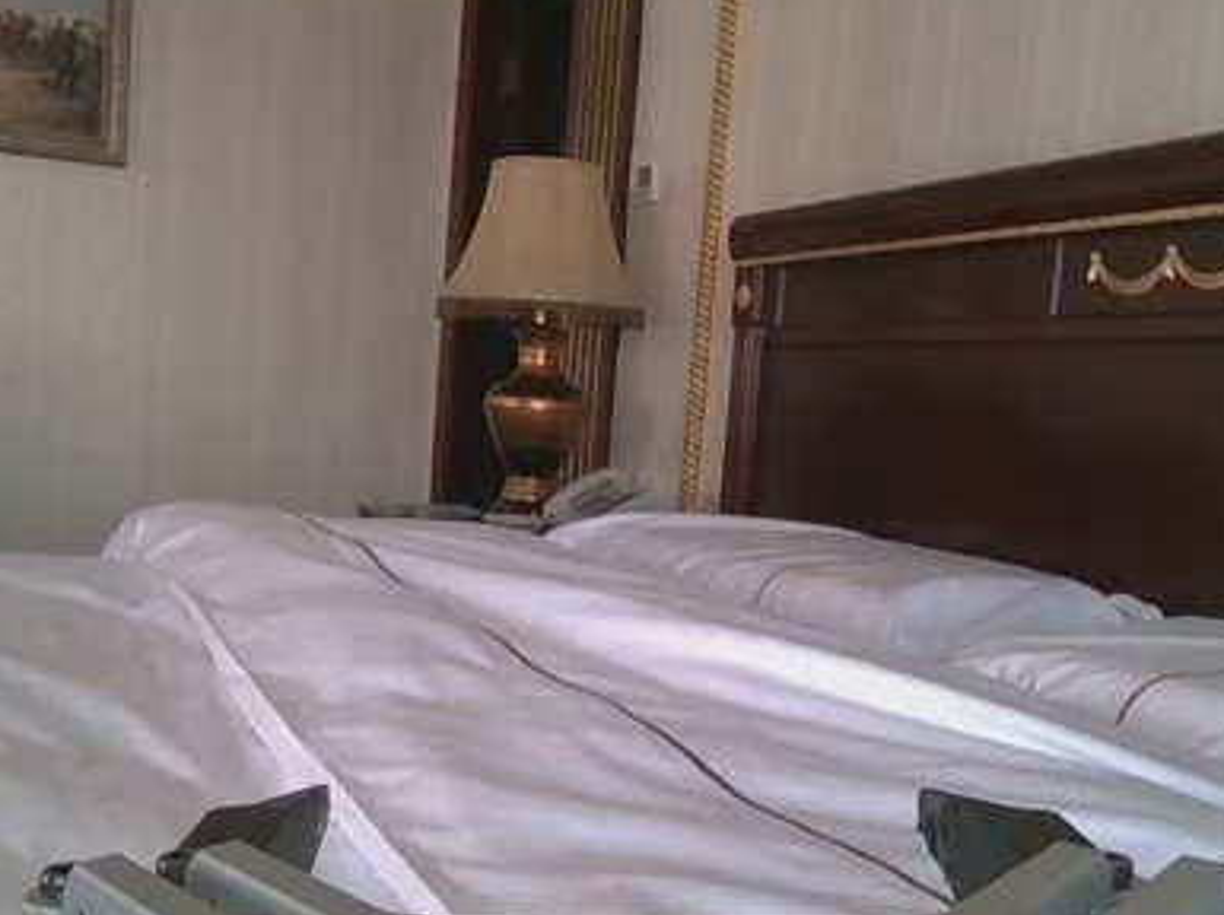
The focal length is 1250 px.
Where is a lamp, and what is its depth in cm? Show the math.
Location: (542, 246)
Edge pixels: (499, 160), (575, 443)
Size in pixels = √((575 − 499)² + (443 − 160)²) = 293 px
Real size ≈ 59.3 cm
Distance = focal length × real size / size in pixels = 1250 × 59.3 / 293 = 253.0 cm
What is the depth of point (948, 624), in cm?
132.8
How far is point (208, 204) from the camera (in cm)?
347.0
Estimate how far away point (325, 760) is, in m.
0.717
